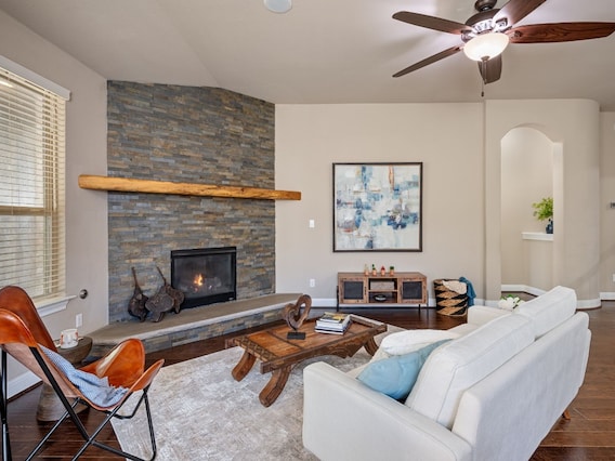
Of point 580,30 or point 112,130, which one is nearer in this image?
point 580,30

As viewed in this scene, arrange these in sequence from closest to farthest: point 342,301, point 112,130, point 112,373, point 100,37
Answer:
point 112,373 → point 100,37 → point 112,130 → point 342,301

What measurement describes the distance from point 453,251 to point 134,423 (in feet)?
13.6

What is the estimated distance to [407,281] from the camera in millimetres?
4247

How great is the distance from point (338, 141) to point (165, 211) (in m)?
2.51

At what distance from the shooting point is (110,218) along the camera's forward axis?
11.3 feet

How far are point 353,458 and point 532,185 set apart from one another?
573 cm

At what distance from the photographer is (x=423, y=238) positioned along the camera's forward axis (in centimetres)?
458

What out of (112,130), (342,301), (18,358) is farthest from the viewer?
(342,301)

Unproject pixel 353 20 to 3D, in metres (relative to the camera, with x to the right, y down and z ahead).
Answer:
(0.38, -1.71, 2.59)

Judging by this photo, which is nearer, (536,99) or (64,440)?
(64,440)

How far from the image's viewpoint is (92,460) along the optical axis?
173cm

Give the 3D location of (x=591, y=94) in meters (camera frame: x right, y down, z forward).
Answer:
(3.81, -1.82, 4.12)

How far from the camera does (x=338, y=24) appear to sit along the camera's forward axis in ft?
8.70

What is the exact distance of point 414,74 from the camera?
141 inches

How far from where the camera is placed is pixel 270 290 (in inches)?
180

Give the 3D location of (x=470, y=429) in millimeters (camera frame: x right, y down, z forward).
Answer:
(524, 636, 1003)

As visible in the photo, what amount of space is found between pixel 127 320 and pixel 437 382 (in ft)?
11.1

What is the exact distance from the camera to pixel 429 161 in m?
4.55

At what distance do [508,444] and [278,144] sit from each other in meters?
4.18

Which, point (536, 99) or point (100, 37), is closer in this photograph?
point (100, 37)

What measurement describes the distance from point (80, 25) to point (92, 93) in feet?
2.61

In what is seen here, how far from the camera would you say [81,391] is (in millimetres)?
1471
